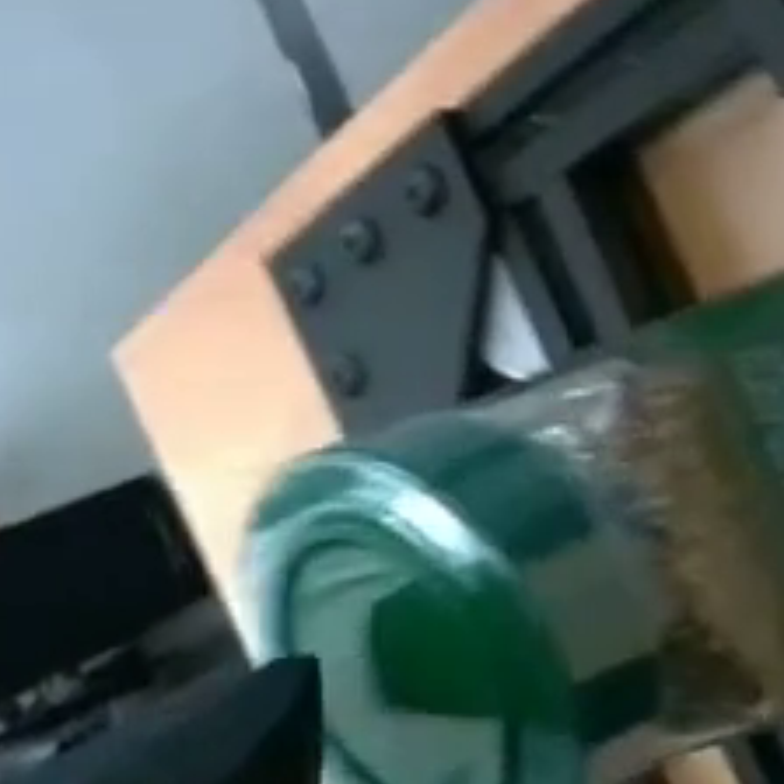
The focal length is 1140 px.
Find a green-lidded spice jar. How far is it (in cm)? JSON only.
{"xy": [579, 572], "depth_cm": 9.9}
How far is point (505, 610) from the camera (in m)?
0.097
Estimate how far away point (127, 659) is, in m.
2.102
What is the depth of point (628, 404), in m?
0.109
